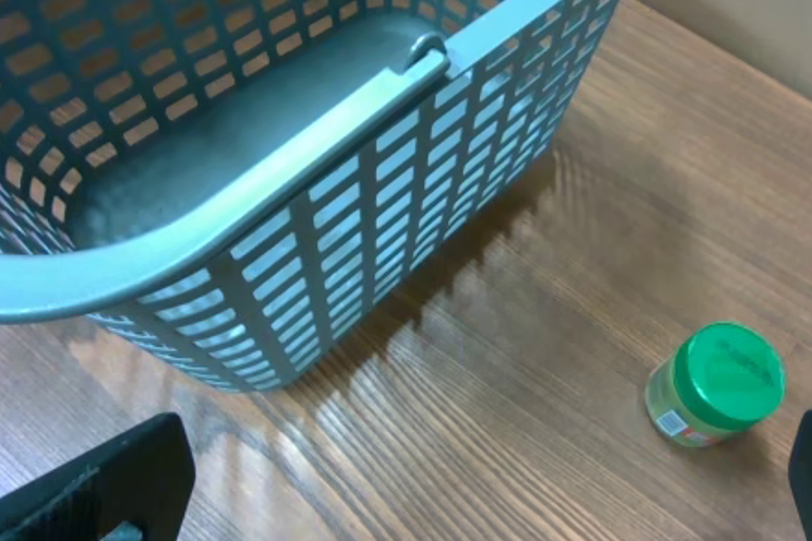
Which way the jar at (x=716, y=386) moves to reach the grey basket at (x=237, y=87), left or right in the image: left.
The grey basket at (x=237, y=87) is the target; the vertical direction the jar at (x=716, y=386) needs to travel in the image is up.
